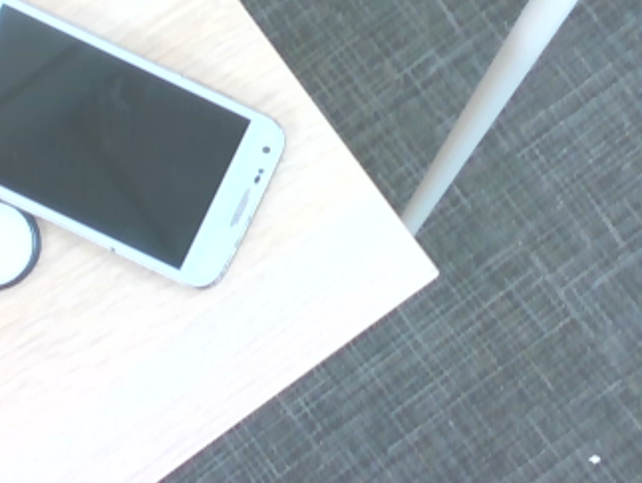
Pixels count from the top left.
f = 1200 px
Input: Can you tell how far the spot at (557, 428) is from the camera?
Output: Maybe 1206 mm.
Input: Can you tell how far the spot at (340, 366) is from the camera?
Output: Maybe 1198 mm.
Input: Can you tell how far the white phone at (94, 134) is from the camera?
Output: Maybe 458 mm.
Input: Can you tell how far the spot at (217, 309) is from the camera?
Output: Maybe 466 mm.
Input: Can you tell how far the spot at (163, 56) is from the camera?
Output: Maybe 468 mm.
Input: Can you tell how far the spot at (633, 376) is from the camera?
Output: Maybe 1210 mm.
